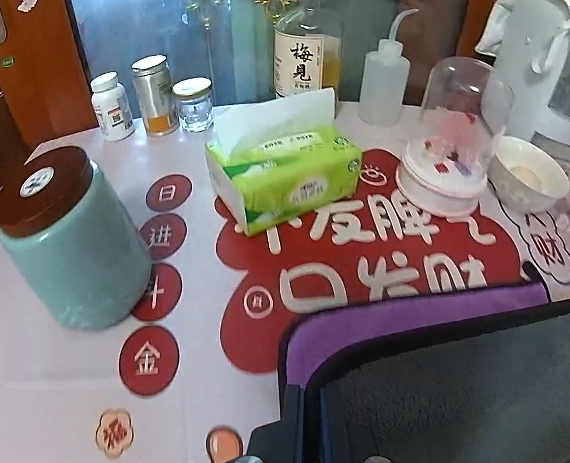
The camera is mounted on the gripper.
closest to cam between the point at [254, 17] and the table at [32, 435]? table at [32, 435]
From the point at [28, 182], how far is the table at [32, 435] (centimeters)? 21.4
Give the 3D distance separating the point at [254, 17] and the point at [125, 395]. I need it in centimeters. 52.1
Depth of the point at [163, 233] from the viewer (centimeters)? 36.6
